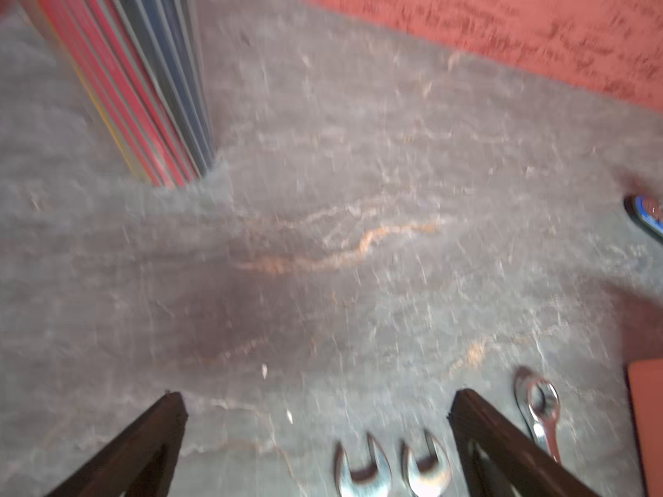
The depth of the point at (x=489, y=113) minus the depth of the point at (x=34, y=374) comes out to nineteen centimetres.
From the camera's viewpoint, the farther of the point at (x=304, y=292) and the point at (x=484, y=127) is the point at (x=484, y=127).
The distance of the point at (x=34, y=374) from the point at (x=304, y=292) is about fifteen centimetres.
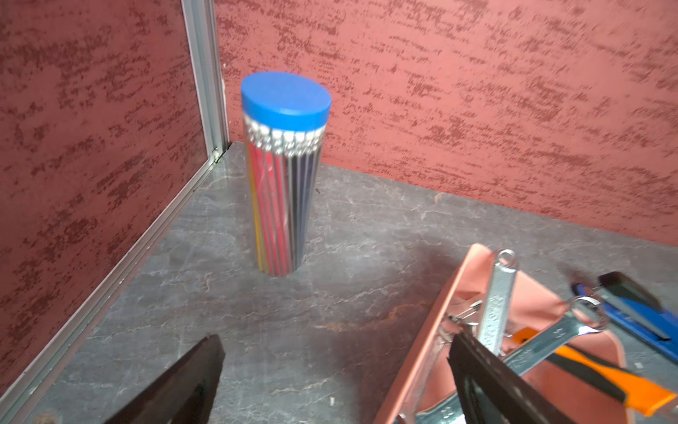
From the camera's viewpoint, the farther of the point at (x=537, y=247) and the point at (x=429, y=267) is the point at (x=537, y=247).
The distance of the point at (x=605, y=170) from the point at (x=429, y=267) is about forty-two centimetres.
